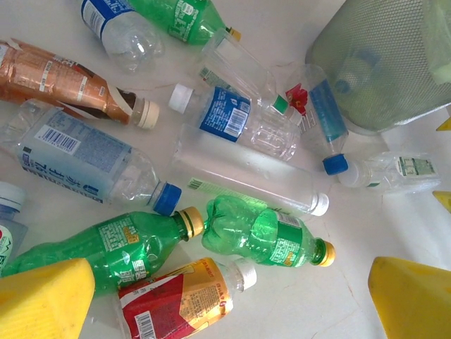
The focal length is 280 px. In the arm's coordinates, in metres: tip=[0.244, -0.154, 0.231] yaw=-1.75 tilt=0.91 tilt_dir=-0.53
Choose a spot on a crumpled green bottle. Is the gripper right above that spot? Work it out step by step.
Crumpled green bottle: pixel (265, 236)
Spot straight below the gripper: (150, 279)
Gap right in the image ~ 0.110 m
Gap up in the image ~ 0.039 m
Image right, in the arm's axes = (cos(yaw), sin(yaw)) = (cos(-1.75), sin(-1.75)) = (-0.178, -0.984)
Image up, in the arm's axes = (-sin(yaw), cos(yaw)) = (0.984, -0.178)
Move = gap right * image right + gap up * image up = 0.110 * (-0.178, -0.984) + 0.039 * (0.984, -0.178) = (0.019, -0.115) m
Target = tip + move = (0.244, -0.154) + (0.019, -0.115) = (0.263, -0.269) m
Length of the move = sqrt(0.019**2 + (-0.115)**2) = 0.117 m
Lined up (within 0.02 m)? 0.117 >= 0.02, so no
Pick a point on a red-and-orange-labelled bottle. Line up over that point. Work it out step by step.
Red-and-orange-labelled bottle: pixel (176, 300)
Spot straight below the gripper: (150, 279)
Gap right in the image ~ 0.021 m
Gap up in the image ~ -0.017 m
Image right, in the arm's axes = (cos(yaw), sin(yaw)) = (cos(-1.75), sin(-1.75)) = (-0.178, -0.984)
Image up, in the arm's axes = (-sin(yaw), cos(yaw)) = (0.984, -0.178)
Move = gap right * image right + gap up * image up = 0.021 * (-0.178, -0.984) + (-0.017) * (0.984, -0.178) = (-0.020, -0.018) m
Target = tip + move = (0.244, -0.154) + (-0.020, -0.018) = (0.224, -0.172) m
Length of the move = sqrt((-0.020)**2 + (-0.018)**2) = 0.027 m
Lined up already (within 0.02 m)? 0.027 >= 0.02, so no
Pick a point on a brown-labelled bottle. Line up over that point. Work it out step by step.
Brown-labelled bottle: pixel (56, 81)
Spot straight below the gripper: (150, 279)
Gap right in the image ~ -0.103 m
Gap up in the image ~ 0.169 m
Image right, in the arm's axes = (cos(yaw), sin(yaw)) = (cos(-1.75), sin(-1.75)) = (-0.178, -0.984)
Image up, in the arm's axes = (-sin(yaw), cos(yaw)) = (0.984, -0.178)
Move = gap right * image right + gap up * image up = -0.103 * (-0.178, -0.984) + 0.169 * (0.984, -0.178) = (0.185, 0.071) m
Target = tip + move = (0.244, -0.154) + (0.185, 0.071) = (0.429, -0.083) m
Length of the move = sqrt(0.185**2 + 0.071**2) = 0.198 m
Lined up already (within 0.02 m)? 0.198 >= 0.02, so no
